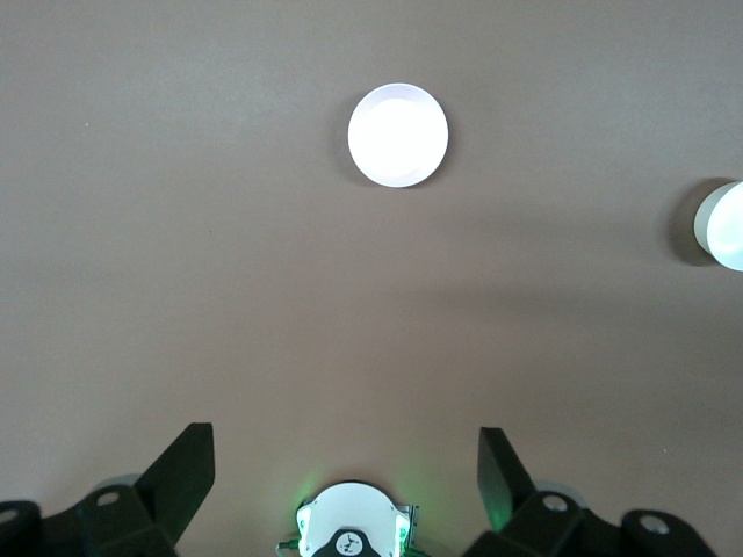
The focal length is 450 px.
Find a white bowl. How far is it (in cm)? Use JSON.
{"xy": [722, 226], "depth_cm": 56.2}
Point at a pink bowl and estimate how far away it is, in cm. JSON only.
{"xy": [397, 135], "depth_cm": 57.4}
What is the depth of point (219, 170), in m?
0.598
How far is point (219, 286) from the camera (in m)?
0.643
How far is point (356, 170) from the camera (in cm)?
59.3
